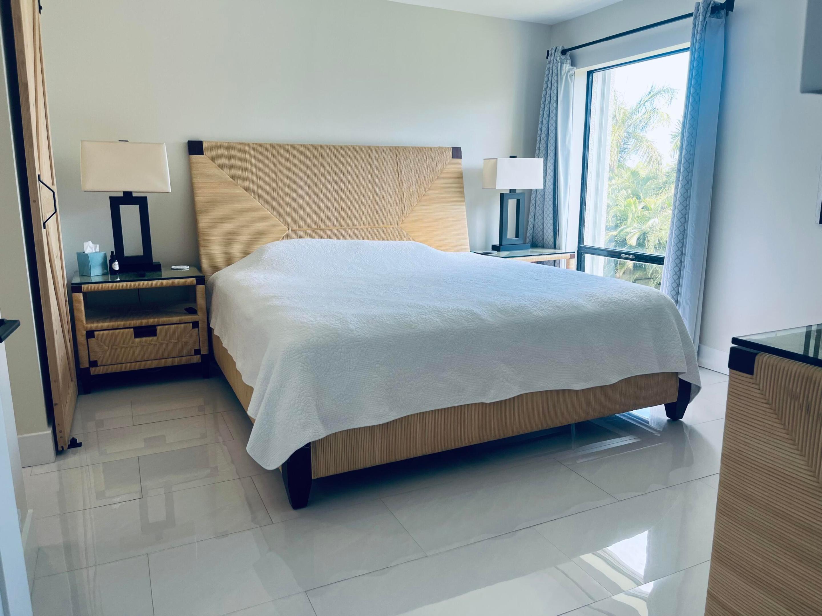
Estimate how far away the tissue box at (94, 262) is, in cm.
368.0
